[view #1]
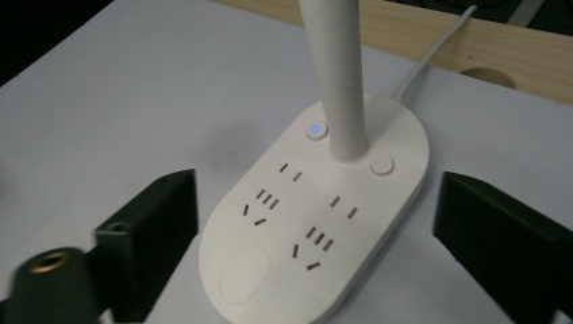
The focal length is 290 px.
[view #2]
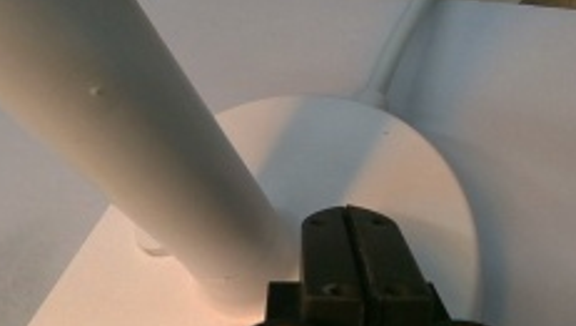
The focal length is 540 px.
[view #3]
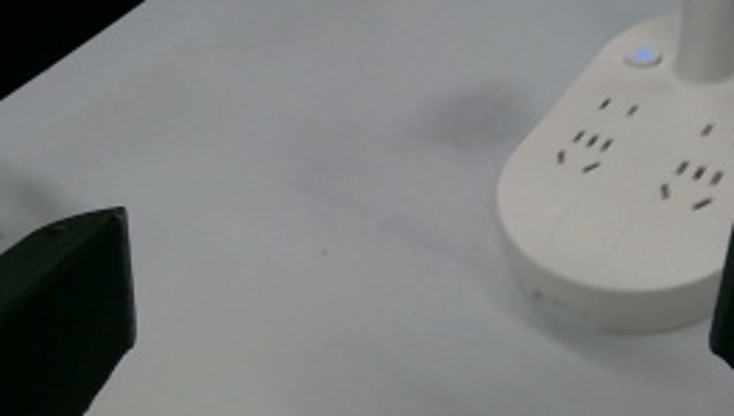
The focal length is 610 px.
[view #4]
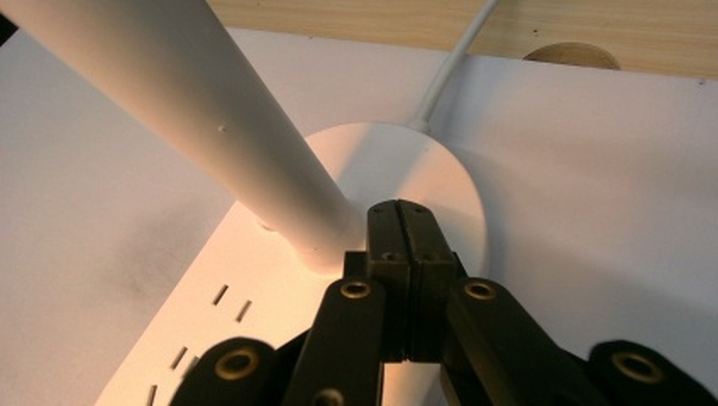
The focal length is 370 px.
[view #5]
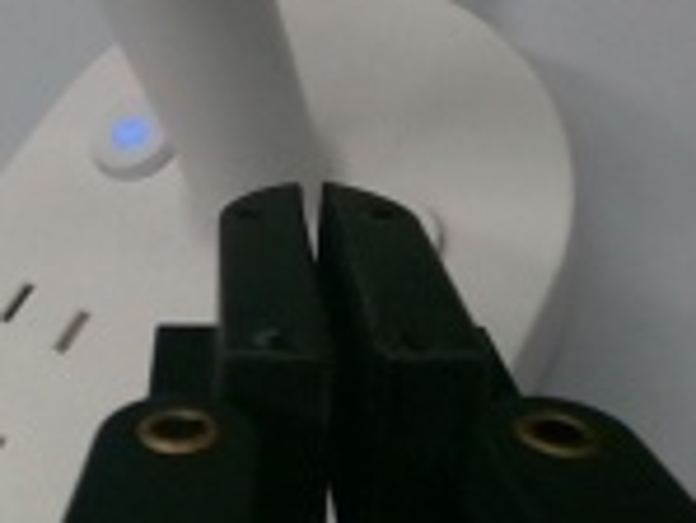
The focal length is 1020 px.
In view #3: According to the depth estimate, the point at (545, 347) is 23.6 cm from the camera.
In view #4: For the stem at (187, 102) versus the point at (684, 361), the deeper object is the point at (684, 361).
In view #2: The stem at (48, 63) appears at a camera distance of 6.1 cm.
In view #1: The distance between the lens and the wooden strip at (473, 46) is 27.6 cm.
